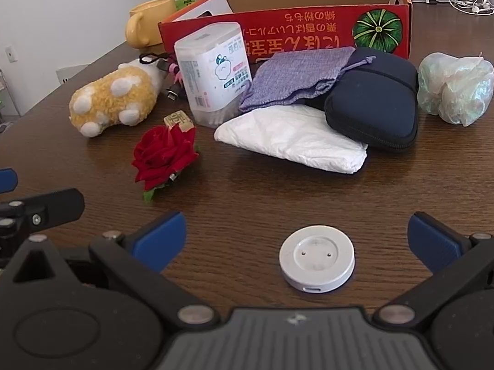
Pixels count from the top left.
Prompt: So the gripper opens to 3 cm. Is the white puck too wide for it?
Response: Yes

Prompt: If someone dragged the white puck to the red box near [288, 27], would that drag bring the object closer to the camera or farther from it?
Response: farther

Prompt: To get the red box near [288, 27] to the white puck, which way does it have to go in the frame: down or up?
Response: down

